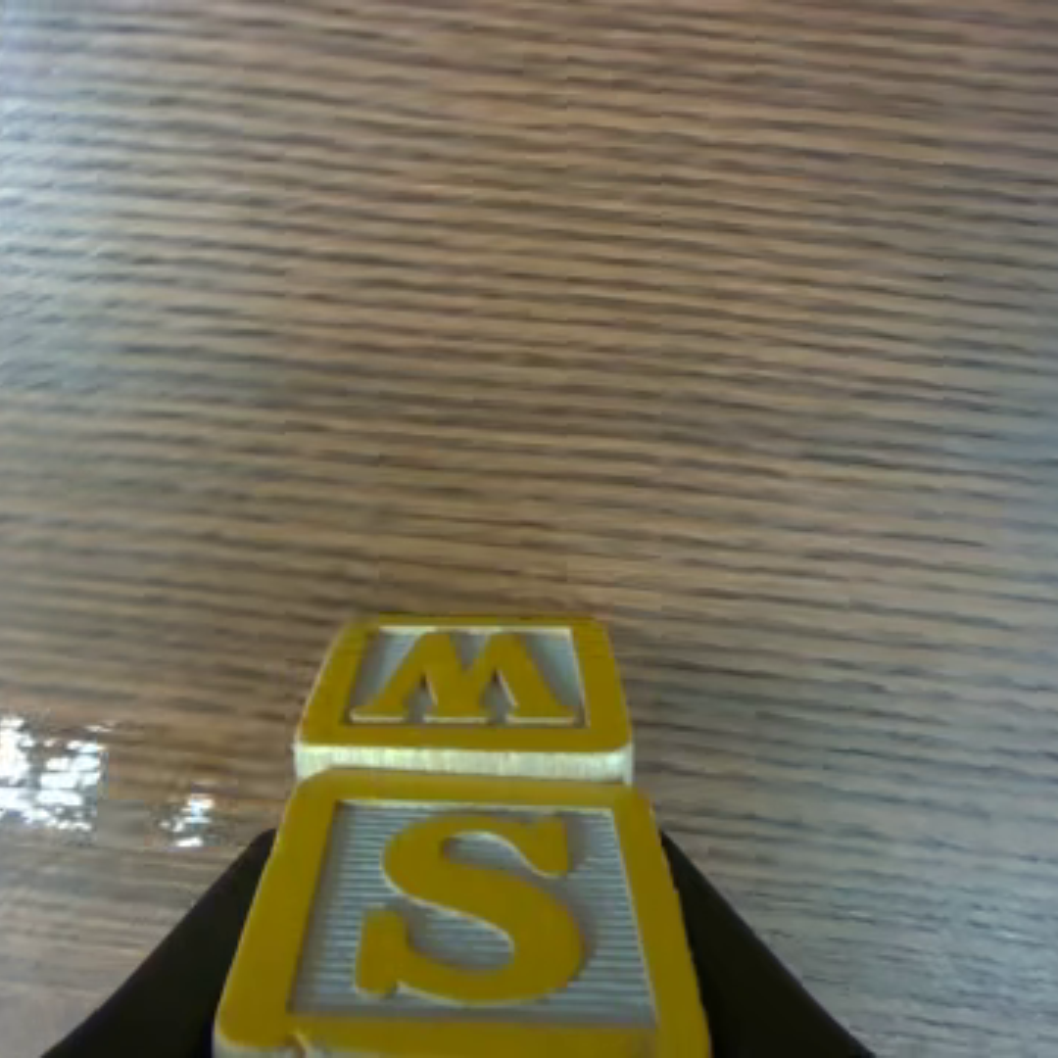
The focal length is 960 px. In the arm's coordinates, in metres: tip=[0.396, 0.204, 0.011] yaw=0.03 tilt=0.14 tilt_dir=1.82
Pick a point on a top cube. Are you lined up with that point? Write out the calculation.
Top cube: at (477, 695)
Spot straight below the gripper: (469, 758)
Error right in the image ≈ 0.002 m
Error up in the image ≈ 0.018 m
Image right, in the arm's axes = (cos(yaw), sin(yaw)) = (cos(0.03), sin(0.03)) = (1.000, 0.030)
Image up, in the arm's axes = (-sin(yaw), cos(yaw)) = (-0.030, 1.000)
Move = error right × image right + error up × image up = 0.002 × (1.000, 0.030) + 0.018 × (-0.030, 1.000) = (0.001, 0.018) m
Goal = tip + move = (0.396, 0.204) + (0.001, 0.018) = (0.397, 0.222) m
Length of the move = √(0.001² + 0.018²) = 0.018 m
Lined up (within 0.02 m)? 0.018 < 0.02, so yes
